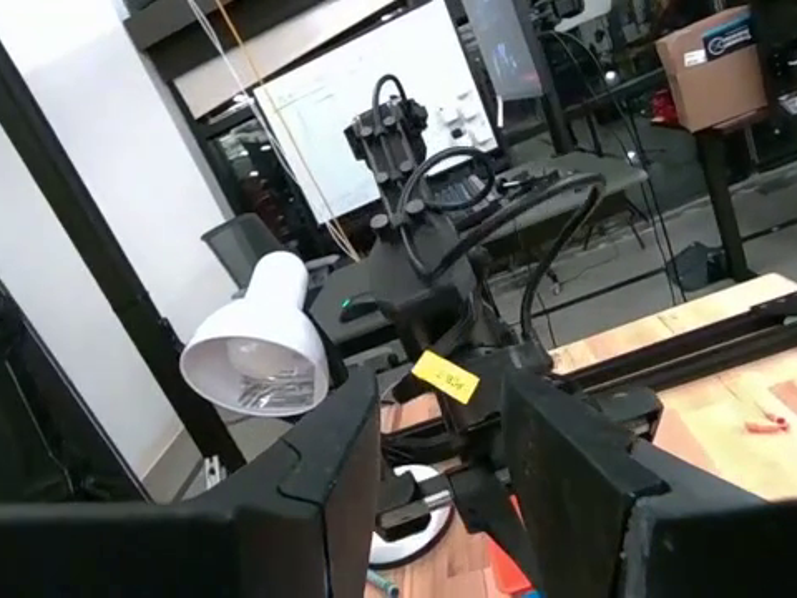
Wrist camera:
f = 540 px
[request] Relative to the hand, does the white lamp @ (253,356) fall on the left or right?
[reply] left
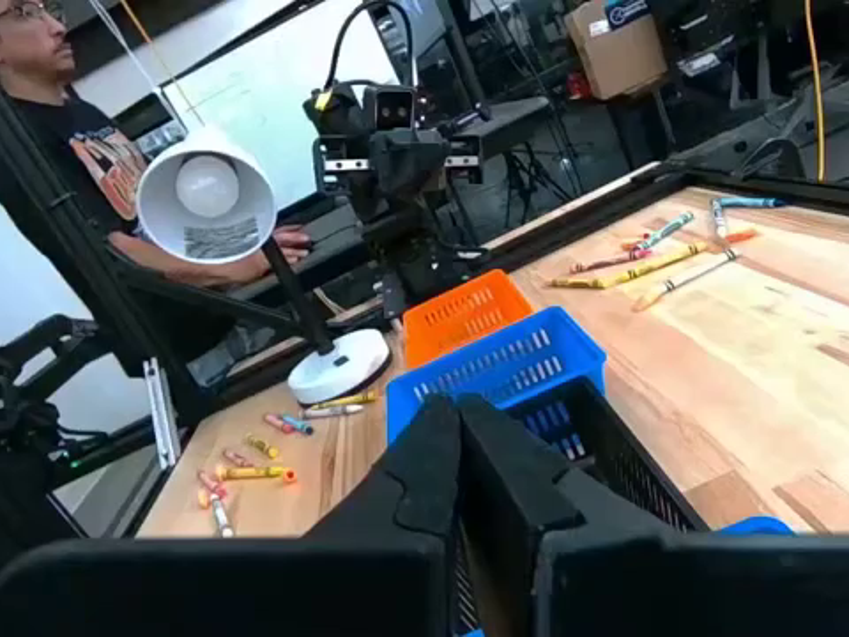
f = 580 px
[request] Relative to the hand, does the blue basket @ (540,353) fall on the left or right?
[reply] right
